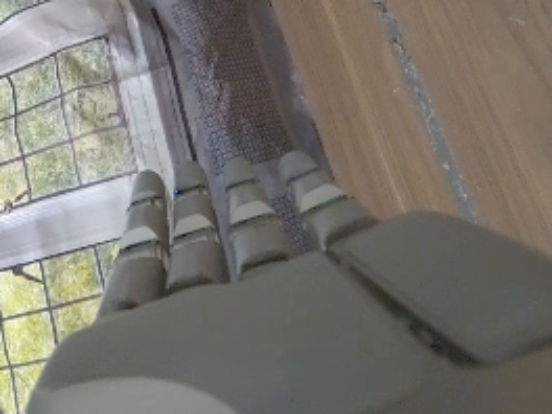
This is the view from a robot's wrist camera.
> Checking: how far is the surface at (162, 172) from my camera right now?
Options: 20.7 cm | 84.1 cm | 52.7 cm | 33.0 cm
52.7 cm
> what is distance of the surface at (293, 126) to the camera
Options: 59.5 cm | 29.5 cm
59.5 cm
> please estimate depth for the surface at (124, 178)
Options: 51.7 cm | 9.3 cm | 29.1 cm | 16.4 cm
51.7 cm
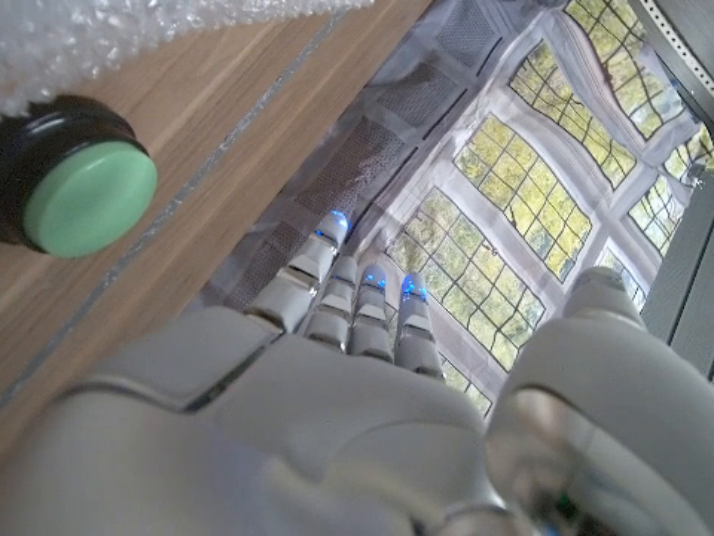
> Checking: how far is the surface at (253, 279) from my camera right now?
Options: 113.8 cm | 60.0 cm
60.0 cm
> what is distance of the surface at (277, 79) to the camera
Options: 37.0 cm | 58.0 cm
37.0 cm
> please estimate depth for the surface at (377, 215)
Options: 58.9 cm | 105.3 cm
58.9 cm
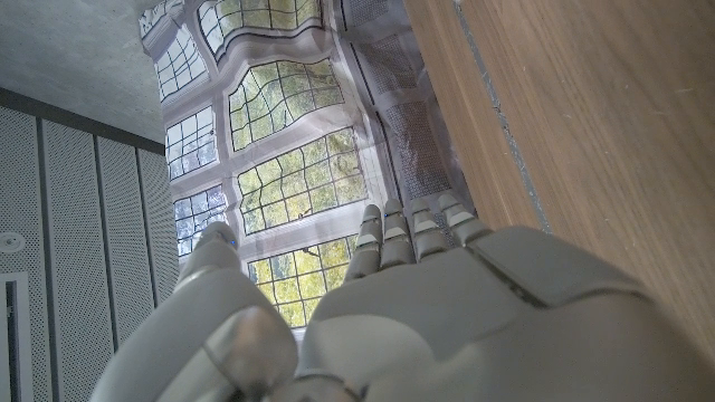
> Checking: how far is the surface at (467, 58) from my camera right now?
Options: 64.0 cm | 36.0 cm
36.0 cm
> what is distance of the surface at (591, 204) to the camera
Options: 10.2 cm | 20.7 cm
20.7 cm
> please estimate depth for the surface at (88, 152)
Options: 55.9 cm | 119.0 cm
119.0 cm
